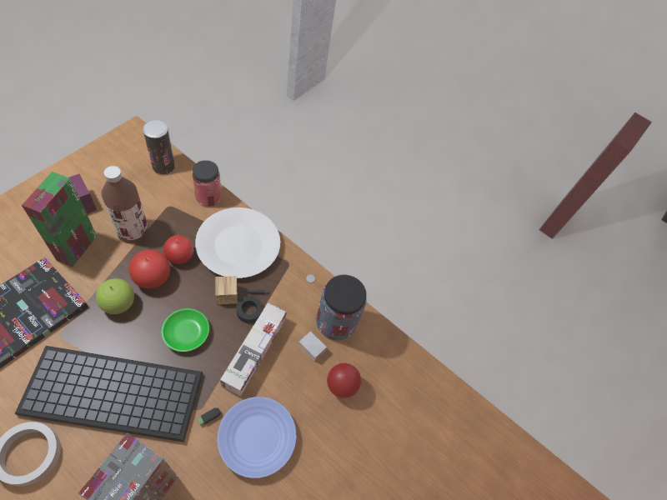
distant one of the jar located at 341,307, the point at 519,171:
point at 519,171
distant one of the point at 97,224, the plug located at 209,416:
point at 97,224
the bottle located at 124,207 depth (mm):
1035
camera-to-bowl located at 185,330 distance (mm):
1052
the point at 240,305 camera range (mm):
1080
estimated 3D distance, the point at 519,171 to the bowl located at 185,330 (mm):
2176
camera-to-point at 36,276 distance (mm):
1057
